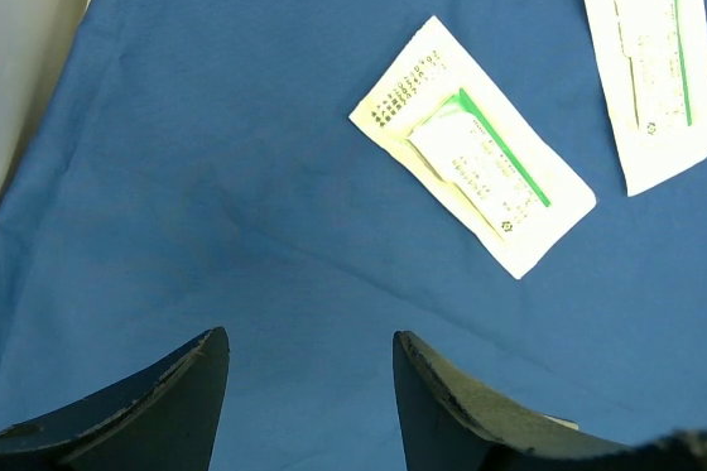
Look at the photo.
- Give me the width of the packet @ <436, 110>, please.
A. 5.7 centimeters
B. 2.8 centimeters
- A.
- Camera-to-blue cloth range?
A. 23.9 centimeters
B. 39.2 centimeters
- A.
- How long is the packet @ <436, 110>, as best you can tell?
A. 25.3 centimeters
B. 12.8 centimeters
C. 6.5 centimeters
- B.
